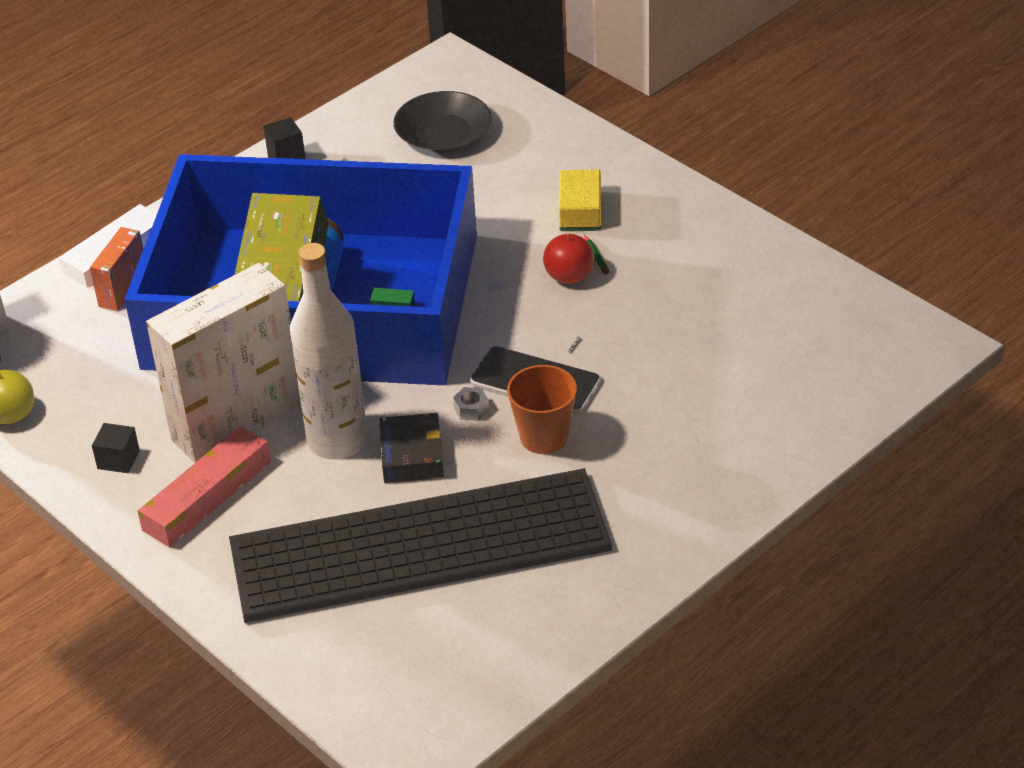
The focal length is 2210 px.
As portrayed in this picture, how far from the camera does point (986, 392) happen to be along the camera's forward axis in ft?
12.207

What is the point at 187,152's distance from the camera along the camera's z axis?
4.310 m

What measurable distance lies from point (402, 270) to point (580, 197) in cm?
26.4

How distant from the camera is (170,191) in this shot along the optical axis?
292.1cm

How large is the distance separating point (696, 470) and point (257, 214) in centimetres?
65.7

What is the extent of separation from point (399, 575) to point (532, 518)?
6.91 inches

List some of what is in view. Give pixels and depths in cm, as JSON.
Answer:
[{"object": "nut", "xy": [468, 398], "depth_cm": 276.7}]

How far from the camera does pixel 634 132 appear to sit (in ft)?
14.087

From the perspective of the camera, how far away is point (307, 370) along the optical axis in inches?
102.99

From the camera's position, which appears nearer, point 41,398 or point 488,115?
point 41,398

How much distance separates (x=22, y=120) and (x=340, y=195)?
1639 mm

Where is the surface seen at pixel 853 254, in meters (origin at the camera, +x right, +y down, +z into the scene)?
(0.619, -0.235, 3.998)

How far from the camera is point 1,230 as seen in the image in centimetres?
415.7

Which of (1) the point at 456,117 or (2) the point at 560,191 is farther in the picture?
(1) the point at 456,117

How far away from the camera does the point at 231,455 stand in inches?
105.19

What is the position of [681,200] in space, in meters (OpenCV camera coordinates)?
(0.235, -0.254, 3.051)

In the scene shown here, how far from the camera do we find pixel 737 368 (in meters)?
2.798

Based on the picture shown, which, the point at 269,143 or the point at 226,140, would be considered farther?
the point at 226,140
